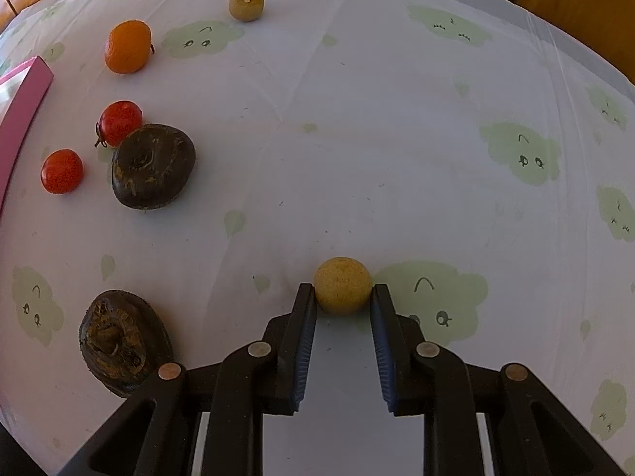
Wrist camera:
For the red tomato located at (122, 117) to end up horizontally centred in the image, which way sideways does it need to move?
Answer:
right
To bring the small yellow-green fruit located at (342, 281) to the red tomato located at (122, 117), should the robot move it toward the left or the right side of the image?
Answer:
left
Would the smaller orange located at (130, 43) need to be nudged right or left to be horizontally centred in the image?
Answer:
right
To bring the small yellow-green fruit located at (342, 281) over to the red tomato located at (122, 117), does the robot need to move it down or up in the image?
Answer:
up
